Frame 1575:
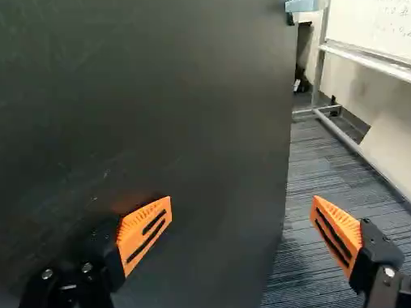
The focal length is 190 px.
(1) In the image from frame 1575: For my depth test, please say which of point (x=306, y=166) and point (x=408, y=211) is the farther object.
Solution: point (x=306, y=166)
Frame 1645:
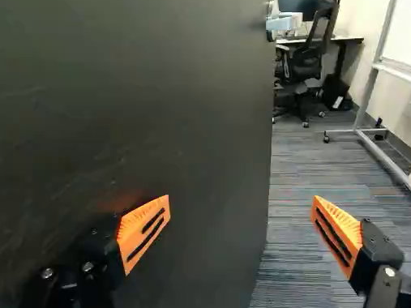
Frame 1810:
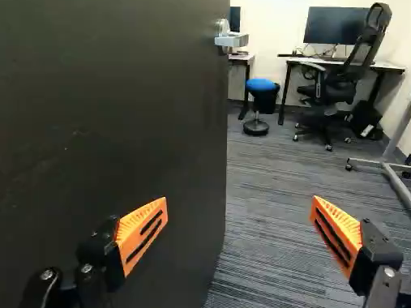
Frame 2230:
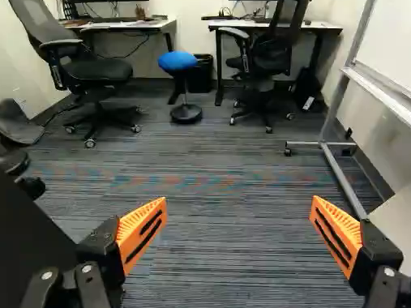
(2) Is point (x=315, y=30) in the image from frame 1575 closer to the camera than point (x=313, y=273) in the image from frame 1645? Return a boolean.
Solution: false
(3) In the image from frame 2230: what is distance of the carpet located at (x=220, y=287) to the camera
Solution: about 0.846 meters
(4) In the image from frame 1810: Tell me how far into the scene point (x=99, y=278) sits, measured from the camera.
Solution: about 0.108 meters
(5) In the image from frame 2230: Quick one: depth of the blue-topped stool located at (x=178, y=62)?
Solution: about 1.600 meters
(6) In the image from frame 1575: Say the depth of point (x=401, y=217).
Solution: about 0.884 meters
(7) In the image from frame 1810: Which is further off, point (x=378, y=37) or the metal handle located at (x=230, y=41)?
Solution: point (x=378, y=37)
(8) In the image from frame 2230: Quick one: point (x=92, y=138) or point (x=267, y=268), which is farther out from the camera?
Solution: point (x=92, y=138)
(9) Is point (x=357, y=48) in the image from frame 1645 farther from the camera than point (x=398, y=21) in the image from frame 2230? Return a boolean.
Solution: true
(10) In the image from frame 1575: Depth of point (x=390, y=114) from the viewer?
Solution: about 1.048 meters
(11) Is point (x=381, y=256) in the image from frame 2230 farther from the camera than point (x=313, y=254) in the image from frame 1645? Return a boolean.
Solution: false
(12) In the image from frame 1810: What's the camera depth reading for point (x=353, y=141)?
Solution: about 2.007 meters
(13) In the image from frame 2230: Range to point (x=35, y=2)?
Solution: about 1.510 meters
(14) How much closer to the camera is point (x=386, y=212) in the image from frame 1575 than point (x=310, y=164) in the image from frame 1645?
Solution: 0.542 meters
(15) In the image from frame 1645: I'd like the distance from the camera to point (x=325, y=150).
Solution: about 1.585 meters
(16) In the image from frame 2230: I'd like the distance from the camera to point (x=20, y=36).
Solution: about 1.998 meters
